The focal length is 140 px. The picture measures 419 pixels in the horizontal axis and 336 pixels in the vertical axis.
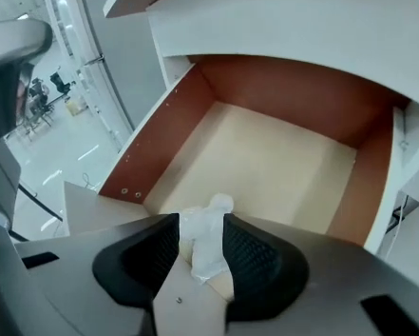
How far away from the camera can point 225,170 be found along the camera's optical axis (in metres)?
0.234

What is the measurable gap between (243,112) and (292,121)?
88 millimetres

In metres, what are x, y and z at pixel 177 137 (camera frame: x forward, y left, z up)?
(0.250, 0.058, 0.054)

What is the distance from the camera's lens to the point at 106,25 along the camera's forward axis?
257 millimetres

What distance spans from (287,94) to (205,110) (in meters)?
0.154

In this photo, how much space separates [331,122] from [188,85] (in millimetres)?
229

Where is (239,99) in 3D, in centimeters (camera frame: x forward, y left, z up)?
(23.6, -5.6, 12.1)

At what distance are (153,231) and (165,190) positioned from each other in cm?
18.2

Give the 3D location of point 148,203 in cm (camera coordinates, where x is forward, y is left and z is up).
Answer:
(25.6, 11.2, -6.8)

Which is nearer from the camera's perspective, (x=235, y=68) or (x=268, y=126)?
(x=235, y=68)

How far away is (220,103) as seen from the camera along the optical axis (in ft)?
0.887

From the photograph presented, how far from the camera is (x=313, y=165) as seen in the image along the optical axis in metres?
0.191

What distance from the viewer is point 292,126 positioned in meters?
0.215

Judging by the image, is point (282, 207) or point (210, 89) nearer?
point (282, 207)

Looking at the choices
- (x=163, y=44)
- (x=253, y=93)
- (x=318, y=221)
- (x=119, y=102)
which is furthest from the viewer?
(x=119, y=102)

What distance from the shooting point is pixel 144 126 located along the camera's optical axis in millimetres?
192

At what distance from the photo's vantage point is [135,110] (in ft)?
1.678

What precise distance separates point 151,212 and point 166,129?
0.151 metres

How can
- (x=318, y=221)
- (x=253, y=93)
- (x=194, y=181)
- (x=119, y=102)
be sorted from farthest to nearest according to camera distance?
(x=119, y=102), (x=194, y=181), (x=253, y=93), (x=318, y=221)

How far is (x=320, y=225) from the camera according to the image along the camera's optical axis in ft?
0.559

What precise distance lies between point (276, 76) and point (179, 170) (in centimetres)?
21.5

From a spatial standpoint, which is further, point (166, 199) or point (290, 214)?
point (166, 199)

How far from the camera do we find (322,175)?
0.605ft
